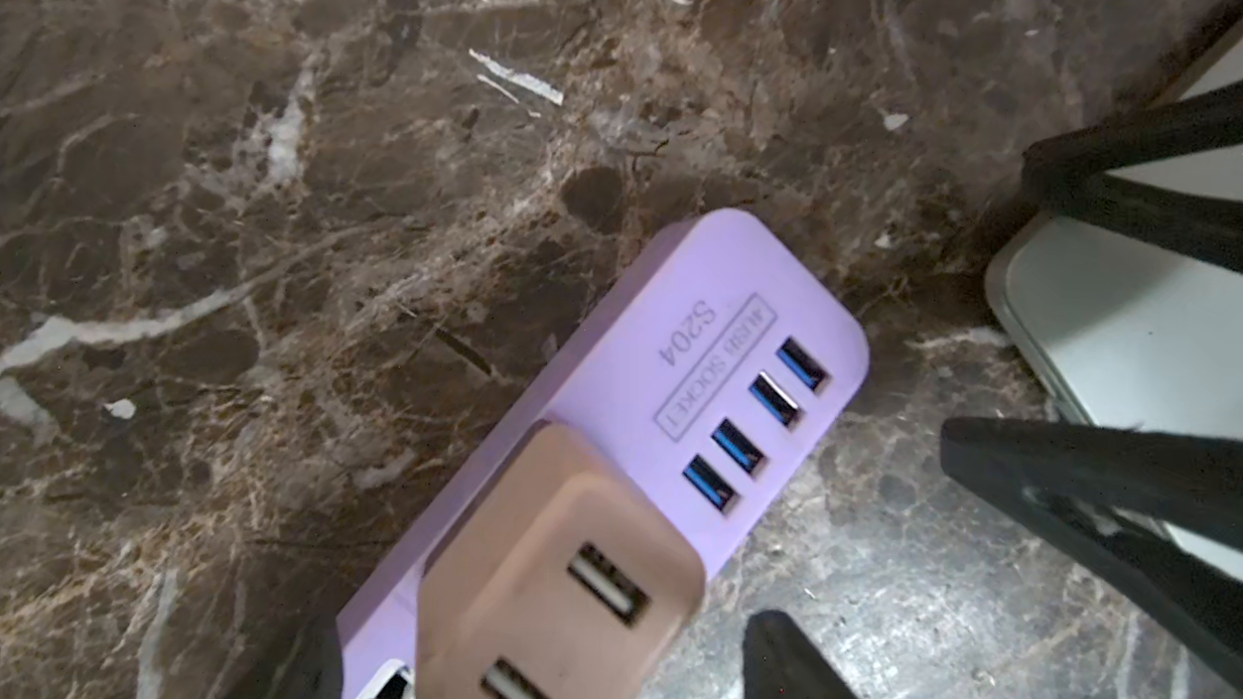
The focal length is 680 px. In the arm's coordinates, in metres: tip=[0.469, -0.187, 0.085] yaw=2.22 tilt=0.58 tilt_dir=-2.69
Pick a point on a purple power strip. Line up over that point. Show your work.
Purple power strip: at (728, 332)
Spot straight below the gripper: (536, 646)
Error right in the picture ≈ 0.046 m
Error up in the picture ≈ 0.041 m
Picture right, in the arm's axes = (cos(yaw), sin(yaw)) = (cos(2.22), sin(2.22)) = (-0.605, 0.797)
Picture up, in the arm's axes = (-sin(yaw), cos(yaw)) = (-0.797, -0.605)
Move = error right × picture right + error up × picture up = 0.046 × (-0.605, 0.797) + 0.041 × (-0.797, -0.605) = (-0.061, 0.012) m
New position = tip + move = (0.469, -0.187) + (-0.061, 0.012) = (0.408, -0.175) m
Length of the move = √((-0.061)² + 0.012²) = 0.062 m
Lined up before the move (within 0.02 m)? 0.062 ≥ 0.02, so no
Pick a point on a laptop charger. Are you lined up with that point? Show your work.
Laptop charger: at (552, 624)
Spot straight below the gripper: (536, 646)
Error right in the picture ≈ 0.001 m
Error up in the picture ≈ 0.004 m
Picture right, in the arm's axes = (cos(yaw), sin(yaw)) = (cos(2.22), sin(2.22)) = (-0.605, 0.797)
Picture up, in the arm's axes = (-sin(yaw), cos(yaw)) = (-0.797, -0.605)
Move = error right × picture right + error up × picture up = 0.001 × (-0.605, 0.797) + 0.004 × (-0.797, -0.605) = (-0.004, -0.002) m
New position = tip + move = (0.469, -0.187) + (-0.004, -0.002) = (0.465, -0.189) m
Length of the move = √((-0.004)² + (-0.002)²) = 0.004 m
Lined up (within 0.02 m)? 0.004 < 0.02, so yes
